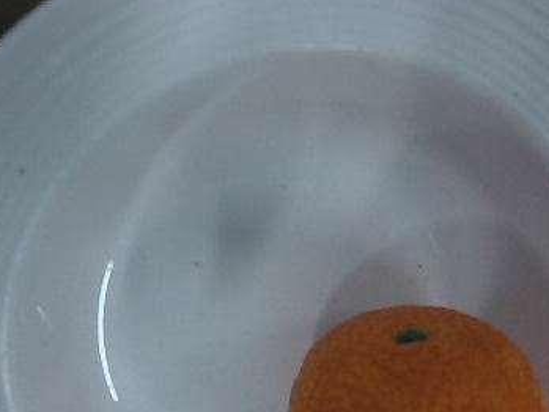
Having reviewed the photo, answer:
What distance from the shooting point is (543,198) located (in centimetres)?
20.7

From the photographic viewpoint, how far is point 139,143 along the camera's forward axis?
182 millimetres

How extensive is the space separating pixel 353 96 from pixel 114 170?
6.5 cm

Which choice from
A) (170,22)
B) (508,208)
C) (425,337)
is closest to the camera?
(170,22)

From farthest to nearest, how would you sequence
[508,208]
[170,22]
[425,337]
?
[508,208], [425,337], [170,22]

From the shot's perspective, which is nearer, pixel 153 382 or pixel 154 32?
pixel 154 32

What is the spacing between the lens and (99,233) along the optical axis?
0.629 ft

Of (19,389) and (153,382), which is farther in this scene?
(153,382)

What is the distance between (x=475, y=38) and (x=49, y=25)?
0.10m

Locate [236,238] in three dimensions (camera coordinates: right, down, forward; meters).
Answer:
(-0.011, 0.009, 0.208)

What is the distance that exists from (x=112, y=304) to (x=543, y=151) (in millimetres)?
125

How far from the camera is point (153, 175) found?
190 mm

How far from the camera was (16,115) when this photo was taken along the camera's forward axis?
0.542 ft

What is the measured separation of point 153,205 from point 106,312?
0.112 ft

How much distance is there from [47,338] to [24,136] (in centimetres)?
5.8

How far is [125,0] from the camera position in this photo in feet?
0.53

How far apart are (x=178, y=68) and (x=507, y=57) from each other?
82 millimetres

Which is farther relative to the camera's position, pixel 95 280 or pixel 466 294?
pixel 466 294

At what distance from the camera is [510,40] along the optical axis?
0.18 meters

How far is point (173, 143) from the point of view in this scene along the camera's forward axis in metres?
0.19

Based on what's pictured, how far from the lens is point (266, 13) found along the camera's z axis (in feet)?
0.56

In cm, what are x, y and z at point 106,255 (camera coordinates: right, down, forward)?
(-4.6, 1.3, 19.6)

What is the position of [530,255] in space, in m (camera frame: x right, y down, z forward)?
(0.075, 0.014, 0.217)
